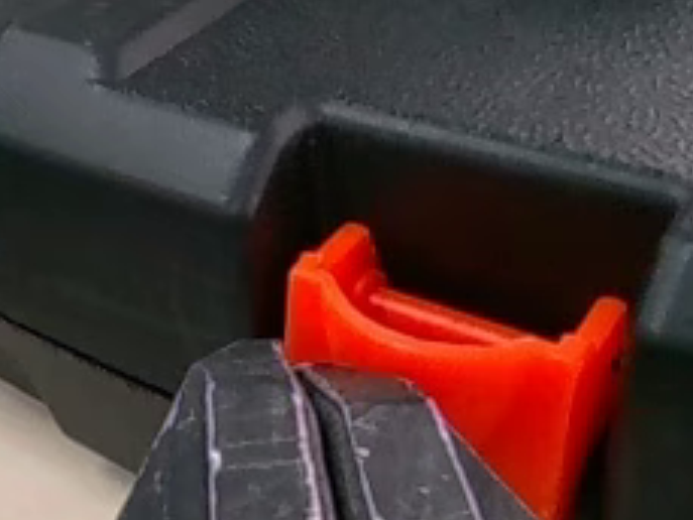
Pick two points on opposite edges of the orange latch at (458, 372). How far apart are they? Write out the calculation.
Actual span ≈ 2.8 cm
Endpoints: (285, 310), (607, 425)
Span in the image = √((607 − 285)² + (425 − 310)²) = 342 px
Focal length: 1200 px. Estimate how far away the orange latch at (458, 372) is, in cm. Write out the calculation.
Distance from the camera = focal length × actual span ÷ span in the image = 1200 × 2.8 ÷ 342 = 9.8 cm
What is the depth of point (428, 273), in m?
0.111
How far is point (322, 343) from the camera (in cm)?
10.2
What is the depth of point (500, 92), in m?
0.112
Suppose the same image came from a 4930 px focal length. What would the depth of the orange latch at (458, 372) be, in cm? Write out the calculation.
Distance from the camera = focal length × actual span ÷ span in the image = 4930 × 2.8 ÷ 342 = 40.4 cm
